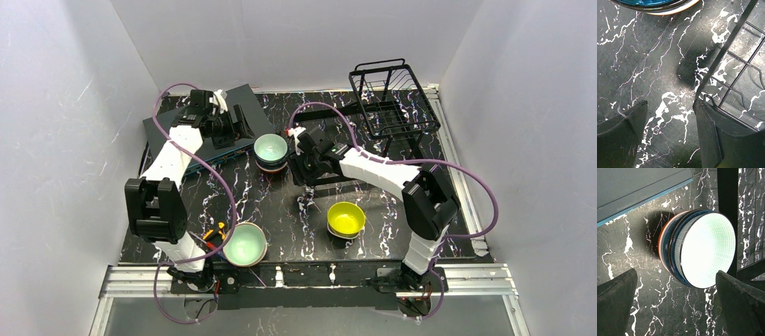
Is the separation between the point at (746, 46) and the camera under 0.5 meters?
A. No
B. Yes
B.
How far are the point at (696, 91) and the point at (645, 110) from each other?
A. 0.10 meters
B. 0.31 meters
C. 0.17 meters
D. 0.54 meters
A.
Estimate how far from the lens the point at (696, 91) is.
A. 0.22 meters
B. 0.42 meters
A.
